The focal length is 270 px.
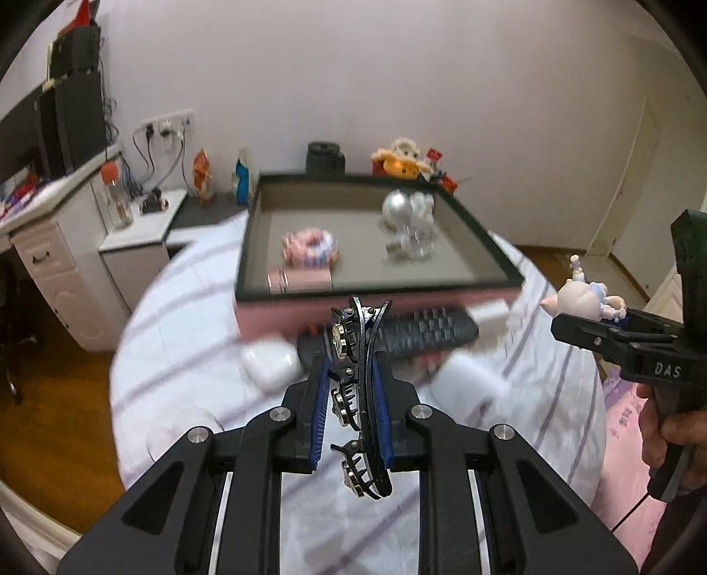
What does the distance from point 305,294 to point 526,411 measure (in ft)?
0.74

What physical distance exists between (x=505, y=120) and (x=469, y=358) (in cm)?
149.3

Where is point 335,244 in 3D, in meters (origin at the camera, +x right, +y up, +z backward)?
(-0.012, 0.050, -0.296)

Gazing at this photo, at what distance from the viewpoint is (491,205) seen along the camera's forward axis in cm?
145.9

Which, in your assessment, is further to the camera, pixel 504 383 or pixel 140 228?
pixel 140 228

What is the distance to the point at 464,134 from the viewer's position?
1.10 metres

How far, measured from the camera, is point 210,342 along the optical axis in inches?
8.34

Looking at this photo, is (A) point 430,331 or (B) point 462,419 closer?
(B) point 462,419

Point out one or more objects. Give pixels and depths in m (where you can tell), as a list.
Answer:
- white desk [58,234]
- rose-gold bar [300,279]: 0.218 m
- white earbud case [269,364]: 0.191 m
- round pink trinket [309,246]: 0.285 m
- silver ball [397,205]: 0.350 m
- doll [583,296]

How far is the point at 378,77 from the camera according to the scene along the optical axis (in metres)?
0.86

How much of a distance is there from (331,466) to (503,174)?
1685mm

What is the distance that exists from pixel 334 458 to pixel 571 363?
0.947ft

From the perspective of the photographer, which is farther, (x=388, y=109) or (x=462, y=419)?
(x=388, y=109)

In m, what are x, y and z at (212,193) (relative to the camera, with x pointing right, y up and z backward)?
(-0.559, 0.408, -0.992)

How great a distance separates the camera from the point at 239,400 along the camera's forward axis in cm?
18.1

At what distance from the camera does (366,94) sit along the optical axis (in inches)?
35.78

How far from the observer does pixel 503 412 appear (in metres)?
0.20

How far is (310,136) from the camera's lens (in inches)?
39.17
